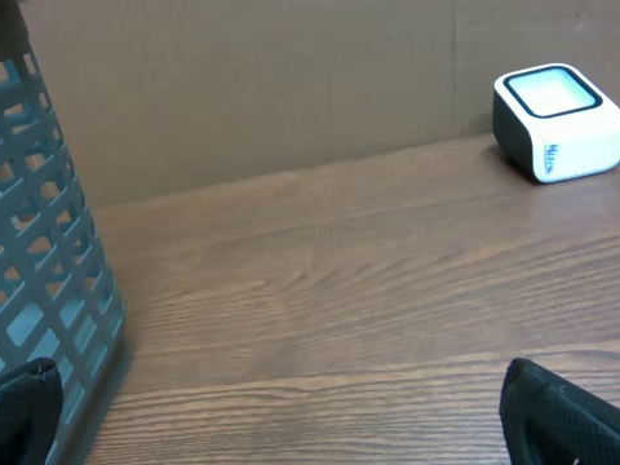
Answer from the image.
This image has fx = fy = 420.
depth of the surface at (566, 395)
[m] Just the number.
0.076
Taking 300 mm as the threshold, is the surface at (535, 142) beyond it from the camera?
Yes
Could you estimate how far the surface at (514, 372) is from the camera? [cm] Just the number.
8.9
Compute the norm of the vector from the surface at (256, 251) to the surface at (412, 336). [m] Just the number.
0.202
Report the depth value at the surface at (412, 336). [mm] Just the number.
315
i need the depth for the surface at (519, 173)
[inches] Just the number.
19.1
